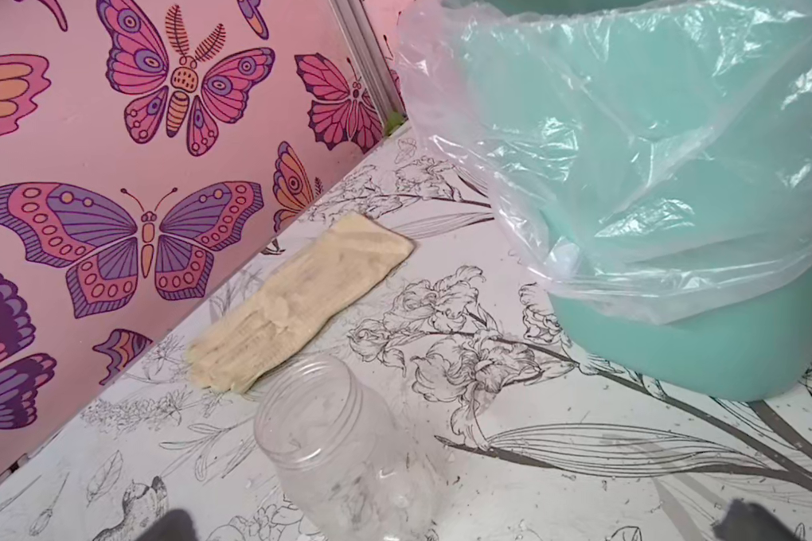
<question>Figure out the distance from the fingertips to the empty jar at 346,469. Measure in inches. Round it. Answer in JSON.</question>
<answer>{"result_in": 9}</answer>
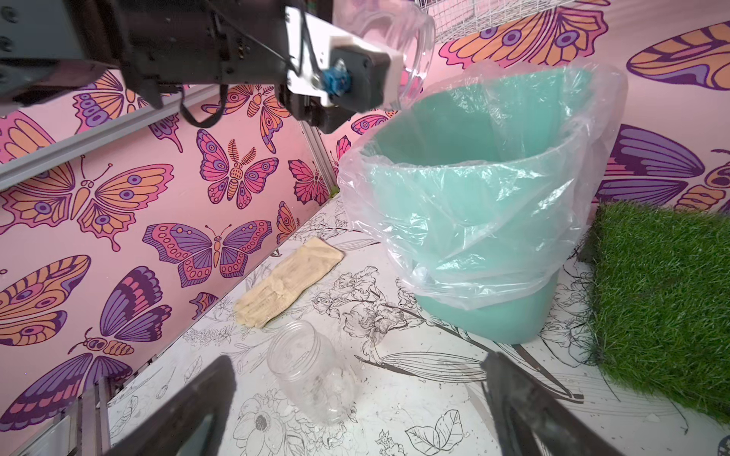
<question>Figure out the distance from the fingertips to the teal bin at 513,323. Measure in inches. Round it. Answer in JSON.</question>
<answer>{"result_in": 11}</answer>
